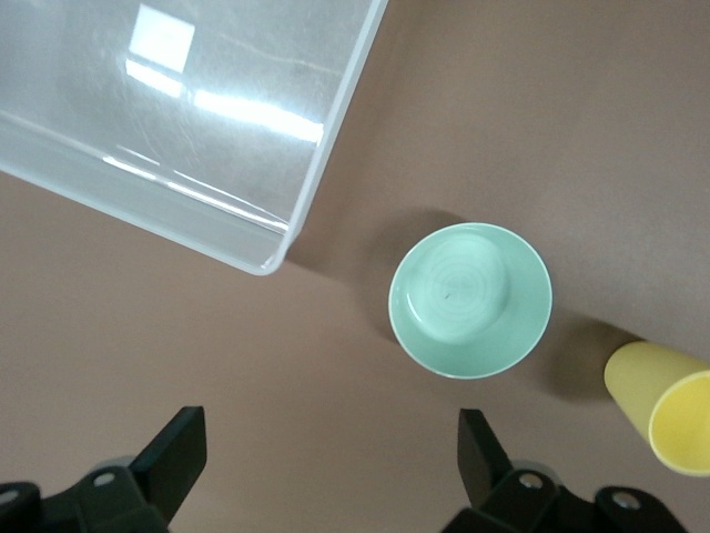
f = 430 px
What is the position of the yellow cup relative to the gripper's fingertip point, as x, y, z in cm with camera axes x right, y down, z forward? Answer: (22.0, 1.7, 13.2)
